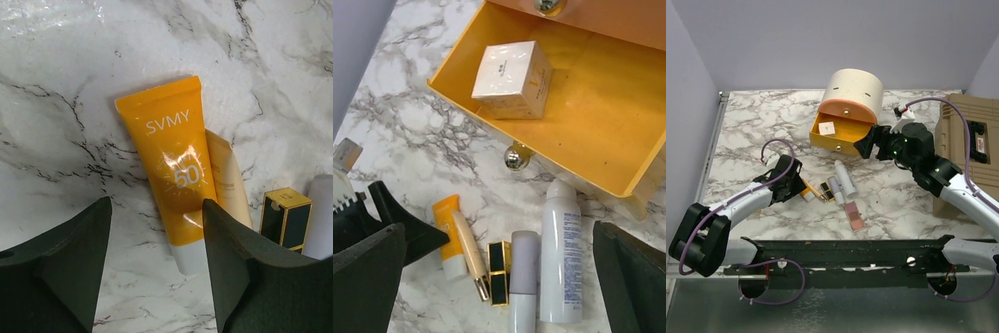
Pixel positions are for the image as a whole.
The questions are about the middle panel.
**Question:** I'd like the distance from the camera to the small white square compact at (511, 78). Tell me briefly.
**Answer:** Looks like 30.7 cm.

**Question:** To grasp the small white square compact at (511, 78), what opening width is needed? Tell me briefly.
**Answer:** Looks like 7.1 cm.

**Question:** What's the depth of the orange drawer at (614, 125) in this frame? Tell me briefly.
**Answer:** Roughly 29.9 cm.

